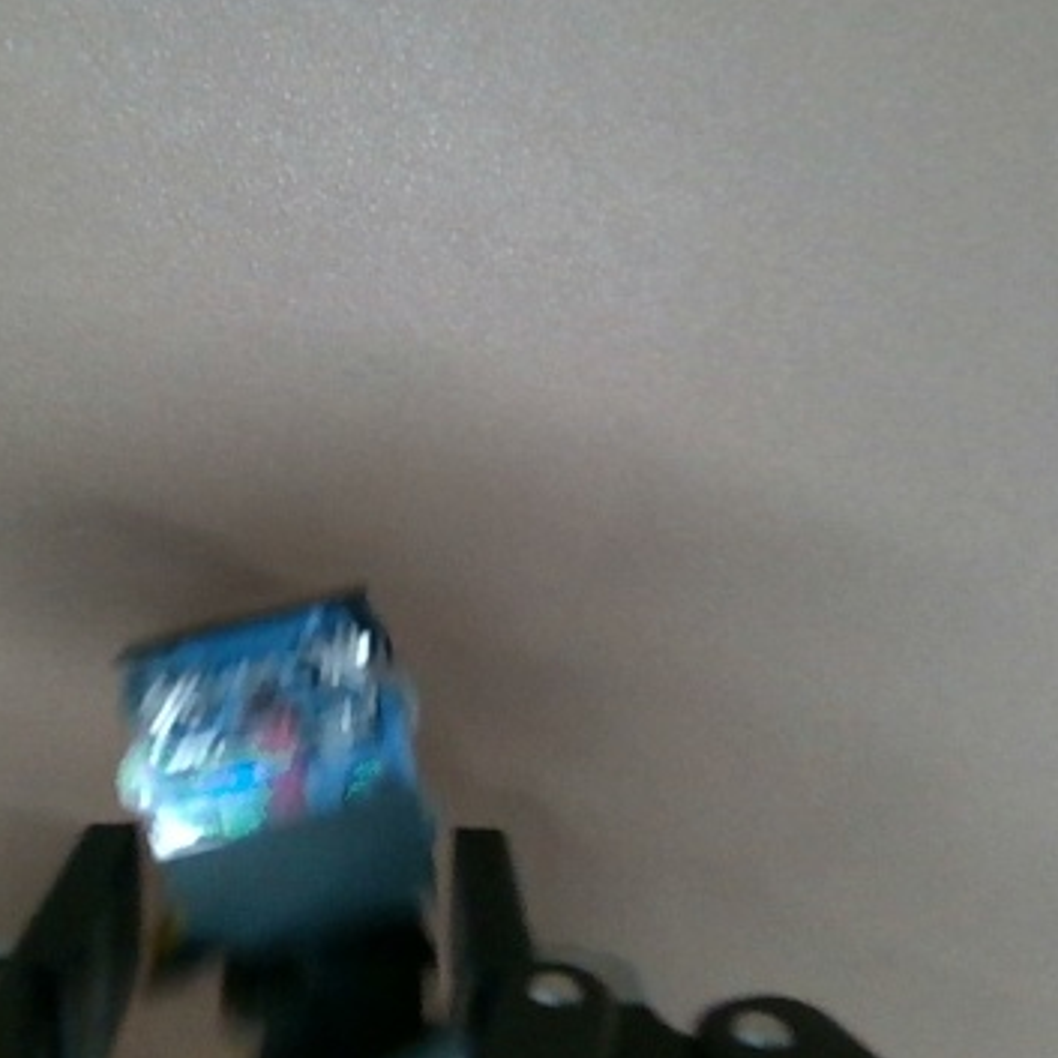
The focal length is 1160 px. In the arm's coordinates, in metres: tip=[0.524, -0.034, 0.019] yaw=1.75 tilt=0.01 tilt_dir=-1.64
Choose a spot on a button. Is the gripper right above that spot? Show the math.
Button: at (265, 756)
Spot straight below the gripper: (299, 897)
Gap right in the image ~ -0.002 m
Gap up in the image ~ 0.029 m
Image right, in the arm's axes = (cos(yaw), sin(yaw)) = (cos(1.75), sin(1.75)) = (-0.178, 0.984)
Image up, in the arm's axes = (-sin(yaw), cos(yaw)) = (-0.984, -0.178)
Move = gap right * image right + gap up * image up = -0.002 * (-0.178, 0.984) + 0.029 * (-0.984, -0.178) = (-0.028, -0.007) m
Target = tip + move = (0.524, -0.034) + (-0.028, -0.007) = (0.496, -0.041) m
Length of the move = sqrt((-0.028)**2 + (-0.007)**2) = 0.029 m
Lined up (within 0.02 m)? 0.029 >= 0.02, so no
